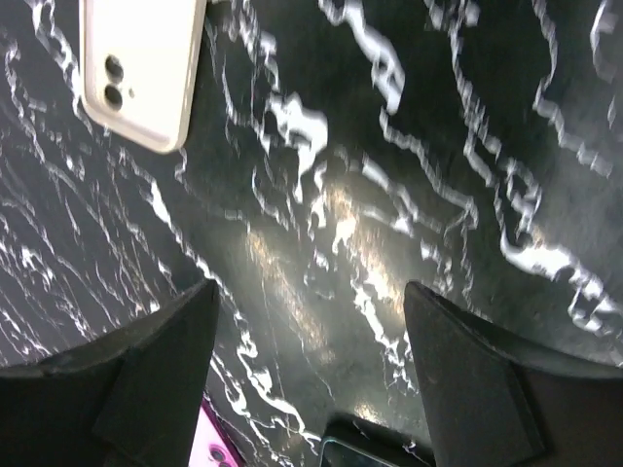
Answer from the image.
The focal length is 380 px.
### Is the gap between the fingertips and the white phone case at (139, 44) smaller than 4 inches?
nope

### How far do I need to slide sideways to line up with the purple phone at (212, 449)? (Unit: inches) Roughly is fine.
left: 4 inches

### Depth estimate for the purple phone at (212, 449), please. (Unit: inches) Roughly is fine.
14 inches

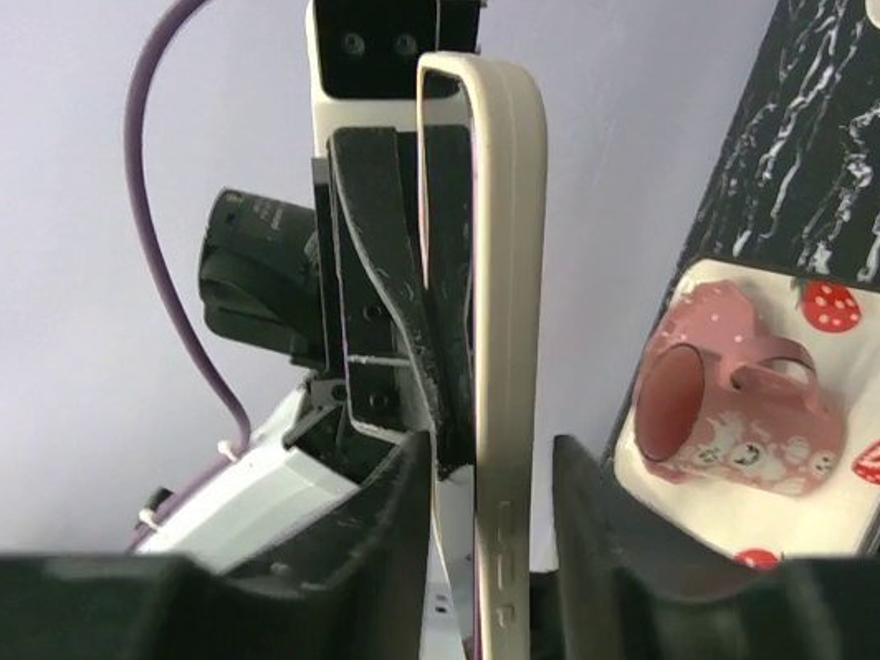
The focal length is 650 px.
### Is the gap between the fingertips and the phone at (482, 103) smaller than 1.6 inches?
nope

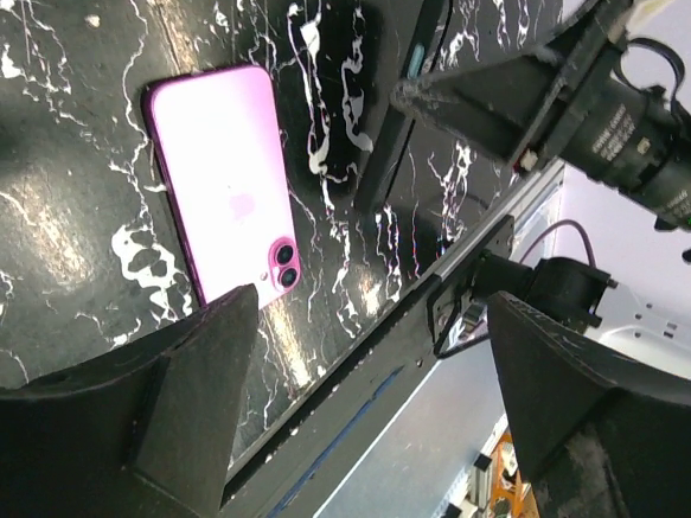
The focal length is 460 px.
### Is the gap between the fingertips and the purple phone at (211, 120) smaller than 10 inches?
yep

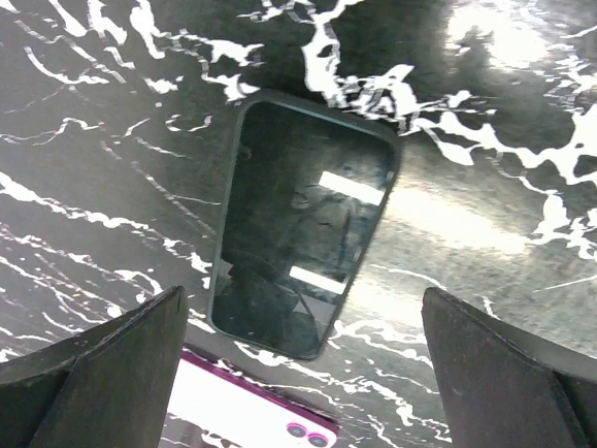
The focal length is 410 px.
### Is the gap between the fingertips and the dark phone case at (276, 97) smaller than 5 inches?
yep

